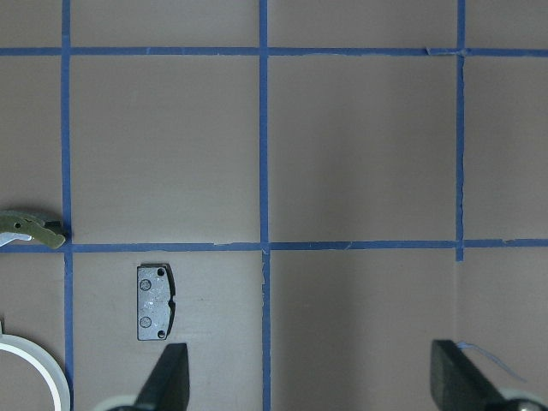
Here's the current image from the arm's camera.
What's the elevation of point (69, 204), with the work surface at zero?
about 0.0 cm
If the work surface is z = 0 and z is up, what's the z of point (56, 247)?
about 2.1 cm
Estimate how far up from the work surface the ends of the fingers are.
about 32.7 cm
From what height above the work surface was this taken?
about 48.6 cm
